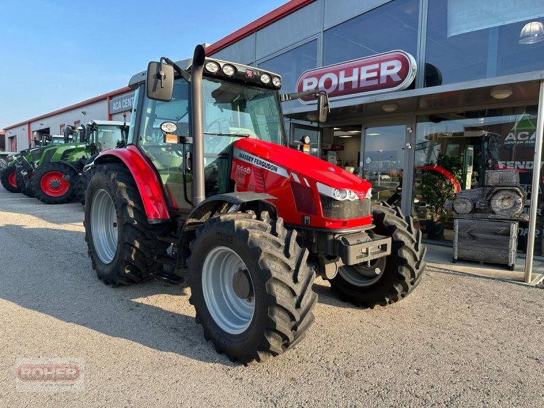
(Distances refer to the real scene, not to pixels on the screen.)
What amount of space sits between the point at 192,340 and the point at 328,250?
51.0 inches

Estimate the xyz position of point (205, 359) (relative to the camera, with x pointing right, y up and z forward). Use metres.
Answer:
(-0.48, -1.13, 2.62)

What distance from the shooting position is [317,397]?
2.23m

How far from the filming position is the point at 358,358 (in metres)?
2.68

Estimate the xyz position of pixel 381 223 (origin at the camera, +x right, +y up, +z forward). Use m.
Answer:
(1.01, -0.18, 3.36)

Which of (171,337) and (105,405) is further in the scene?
(171,337)

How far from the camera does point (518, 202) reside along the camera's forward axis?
4996mm

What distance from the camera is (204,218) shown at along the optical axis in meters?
3.13

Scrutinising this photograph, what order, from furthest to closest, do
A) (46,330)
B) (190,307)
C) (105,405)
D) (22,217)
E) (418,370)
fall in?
(22,217), (190,307), (46,330), (418,370), (105,405)

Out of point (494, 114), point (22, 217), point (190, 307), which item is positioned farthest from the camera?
point (22, 217)

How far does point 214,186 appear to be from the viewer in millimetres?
3508

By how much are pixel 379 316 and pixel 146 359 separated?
2.09 m

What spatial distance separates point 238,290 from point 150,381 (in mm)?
811

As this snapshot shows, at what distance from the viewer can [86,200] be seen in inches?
174

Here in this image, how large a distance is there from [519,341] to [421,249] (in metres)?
1.05

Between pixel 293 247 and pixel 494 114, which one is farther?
pixel 494 114

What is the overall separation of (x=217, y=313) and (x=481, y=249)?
4279mm

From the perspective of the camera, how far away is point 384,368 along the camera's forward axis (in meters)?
2.56

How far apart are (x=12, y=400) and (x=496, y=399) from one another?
2949 millimetres

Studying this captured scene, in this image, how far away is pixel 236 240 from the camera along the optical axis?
2.49m

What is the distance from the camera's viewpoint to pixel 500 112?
6.16 meters

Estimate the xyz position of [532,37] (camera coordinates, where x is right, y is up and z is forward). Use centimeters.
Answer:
(410, 261, 568)
